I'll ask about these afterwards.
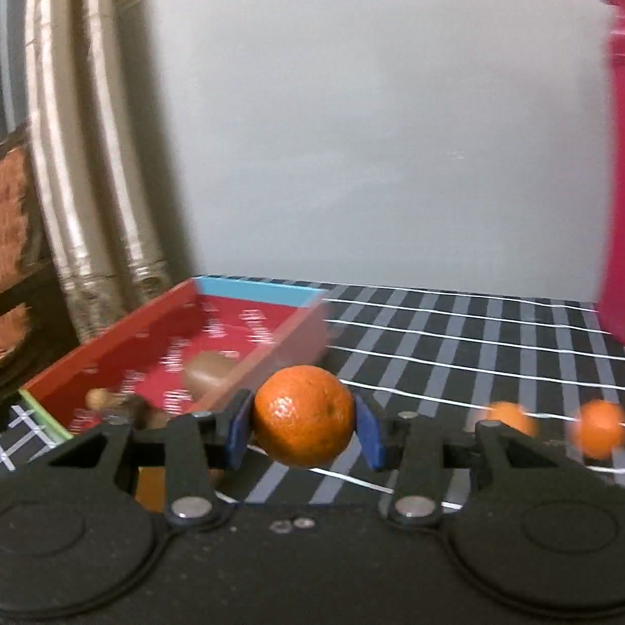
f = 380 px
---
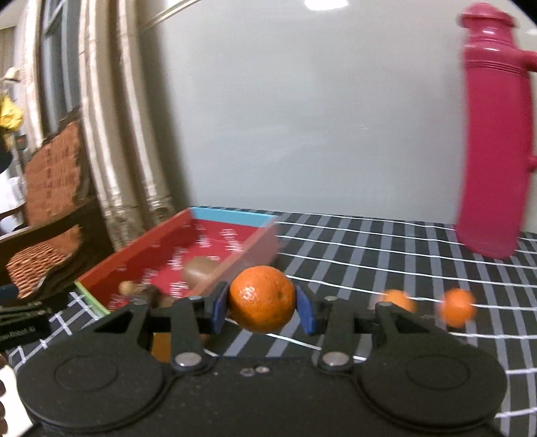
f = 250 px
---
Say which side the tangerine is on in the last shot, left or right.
right
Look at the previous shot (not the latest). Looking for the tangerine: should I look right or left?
right
